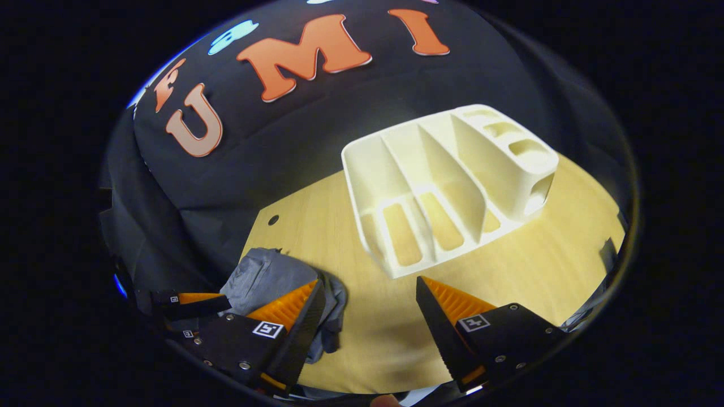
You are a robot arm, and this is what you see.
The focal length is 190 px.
### I need to know: is the spot at (270, 99) nearer the camera than the spot at (470, 233) is?
no

### which is deeper the spot at (247, 135) or the spot at (237, 231)
spot at (237, 231)

### quick q: the spot at (466, 102) farther from cam than the spot at (269, 315)?
yes

### distance camera the spot at (349, 229)
Use mm. A rough figure will do. Number only.
436

### Distance, the spot at (470, 233) to the spot at (270, 99)? Use mm. A rough figure will do. Number only.
664

### Q: distance between the spot at (466, 102) and the spot at (247, 135)? Use mm. A rough figure will do. Number only.
824

